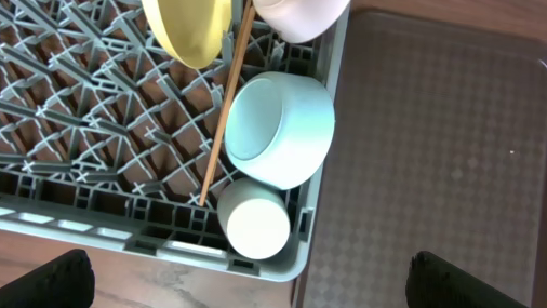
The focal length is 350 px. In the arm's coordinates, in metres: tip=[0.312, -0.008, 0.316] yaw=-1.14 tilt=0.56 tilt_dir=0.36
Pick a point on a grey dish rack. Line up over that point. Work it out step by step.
Grey dish rack: at (5, 81)
Where the gripper would land: (232, 210)
Offset right in the image: about -0.274 m
Offset up in the image: about 0.141 m
Image right, in the arm's axes = (cos(yaw), sin(yaw)) = (cos(-1.14), sin(-1.14)) = (0.418, -0.909)
Image up, in the arm's axes = (-sin(yaw), cos(yaw)) = (0.909, 0.418)
Move = offset right * image right + offset up * image up = -0.274 * (0.418, -0.909) + 0.141 * (0.909, 0.418) = (0.014, 0.308) m
New position = tip + move = (0.312, -0.008) + (0.014, 0.308) = (0.326, 0.300) m
Length of the move = sqrt(0.014^2 + 0.308^2) = 0.308 m
Lined up before moving (within 0.02 m)? 0.308 >= 0.02, so no
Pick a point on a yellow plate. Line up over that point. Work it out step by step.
Yellow plate: at (186, 1)
Where the gripper would land: (232, 210)
Offset right in the image: about -0.050 m
Offset up in the image: about 0.205 m
Image right, in the arm's axes = (cos(yaw), sin(yaw)) = (cos(-1.14), sin(-1.14)) = (0.418, -0.909)
Image up, in the arm's axes = (-sin(yaw), cos(yaw)) = (0.909, 0.418)
Move = offset right * image right + offset up * image up = -0.050 * (0.418, -0.909) + 0.205 * (0.909, 0.418) = (0.165, 0.131) m
New position = tip + move = (0.312, -0.008) + (0.165, 0.131) = (0.477, 0.123) m
Length of the move = sqrt(0.165^2 + 0.131^2) = 0.211 m
Lined up before moving (within 0.02 m)? 0.211 >= 0.02, so no
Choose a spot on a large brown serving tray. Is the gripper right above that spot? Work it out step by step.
Large brown serving tray: at (438, 158)
Where the gripper would land: (232, 210)
Offset right in the image: about 0.252 m
Offset up in the image: about 0.059 m
Image right, in the arm's axes = (cos(yaw), sin(yaw)) = (cos(-1.14), sin(-1.14)) = (0.418, -0.909)
Image up, in the arm's axes = (-sin(yaw), cos(yaw)) = (0.909, 0.418)
Move = offset right * image right + offset up * image up = 0.252 * (0.418, -0.909) + 0.059 * (0.909, 0.418) = (0.159, -0.204) m
New position = tip + move = (0.312, -0.008) + (0.159, -0.204) = (0.471, -0.212) m
Length of the move = sqrt(0.159^2 + (-0.204)^2) = 0.259 m
Lined up (within 0.02 m)? 0.259 >= 0.02, so no
